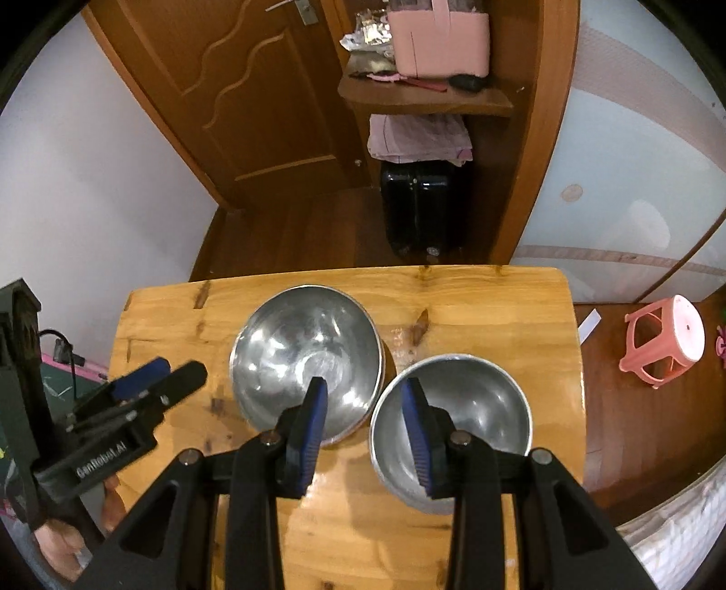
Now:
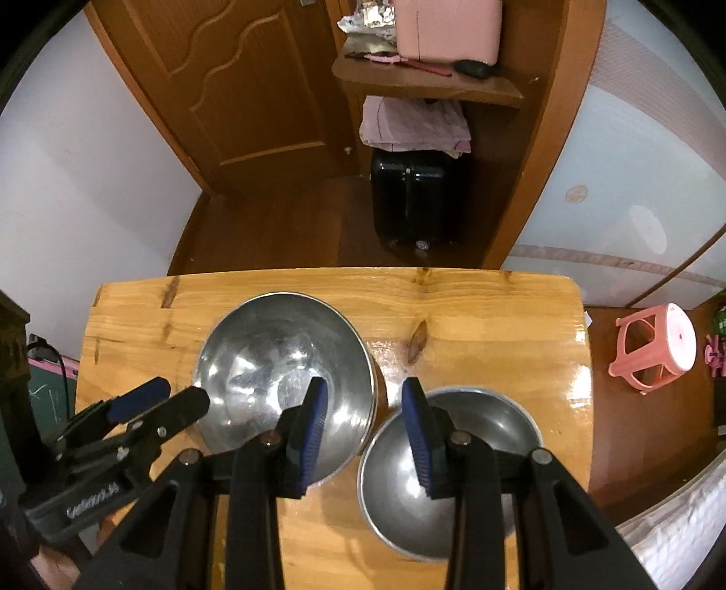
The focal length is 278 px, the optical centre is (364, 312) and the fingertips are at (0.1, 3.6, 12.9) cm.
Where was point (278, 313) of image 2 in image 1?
[304, 303]
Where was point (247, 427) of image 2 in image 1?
[277, 399]
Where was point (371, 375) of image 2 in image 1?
[380, 356]
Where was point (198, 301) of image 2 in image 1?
[229, 301]
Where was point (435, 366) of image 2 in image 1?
[436, 347]
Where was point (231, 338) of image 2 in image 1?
[262, 327]
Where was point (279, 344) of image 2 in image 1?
[305, 329]
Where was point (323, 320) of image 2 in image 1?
[342, 307]
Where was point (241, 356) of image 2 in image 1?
[272, 339]
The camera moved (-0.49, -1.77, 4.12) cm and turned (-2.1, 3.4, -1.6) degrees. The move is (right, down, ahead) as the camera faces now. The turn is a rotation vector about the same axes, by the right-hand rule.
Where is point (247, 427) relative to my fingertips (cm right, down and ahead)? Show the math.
Same point in image 1: (277, 399)
Lens distortion: too large to triangulate
Depth ≈ 16.3 cm
Right of the camera ≈ -7.8 cm
Down from the camera ≈ 7.7 cm
Offset = (right, down, depth) − fingertips = (-7.8, 7.7, 16.3) − (0.1, 3.6, 12.9) = (-7.9, 4.1, 3.4) cm
Is that point where the fingertips would close? no
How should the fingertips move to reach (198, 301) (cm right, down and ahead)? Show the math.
Same point in image 1: (229, 301)
Lens distortion: large, but it has little effect on this depth
Corrected for the turn = (229, 301) rotated by (2.1, -3.4, 1.6) degrees = (208, 286)
Parallax in y = 286 − 301 = -15 px
Pixels from centre = 286 − 312 = -26 px
Depth = (focal length × move down − pixels from centre × move ahead) / parallax = (278 × (-1.77) − (-26) × 4.12) / (-15) = (-492.06 − (-107.12)) / (-15) = -384.94 / (-15) = 25.7 cm
Right of the camera ≈ -17.6 cm
Down from the camera ≈ -1.1 cm
Offset = (right, down, depth) − fingertips = (-17.6, -1.1, 25.7) − (0.1, 3.6, 12.9) = (-17.7, -4.7, 12.8) cm
Is that point where the fingertips would close? no
